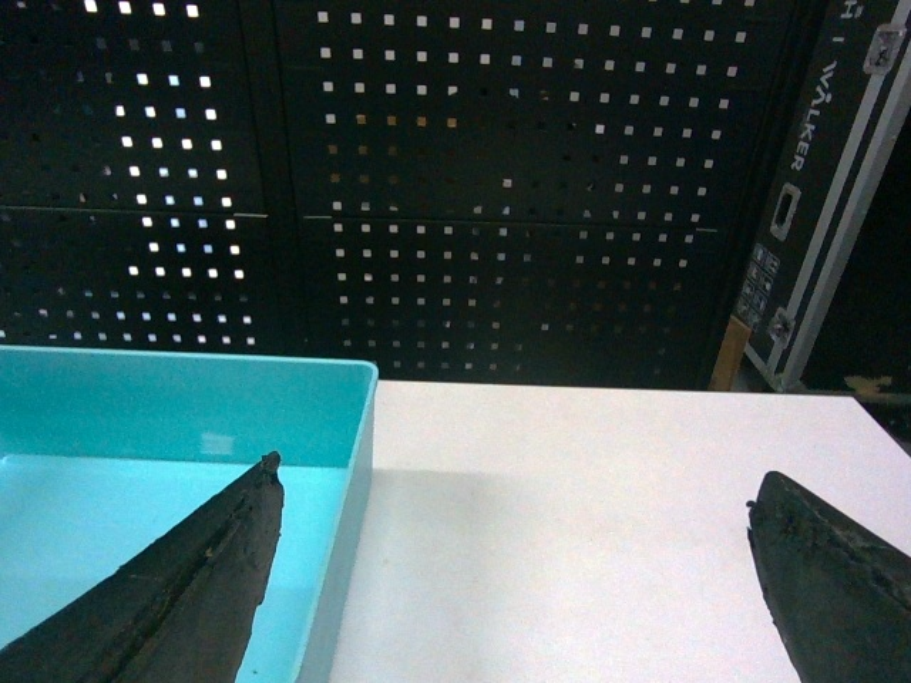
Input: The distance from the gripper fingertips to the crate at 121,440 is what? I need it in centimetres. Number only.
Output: 44.5
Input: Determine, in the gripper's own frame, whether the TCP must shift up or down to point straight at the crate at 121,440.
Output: down
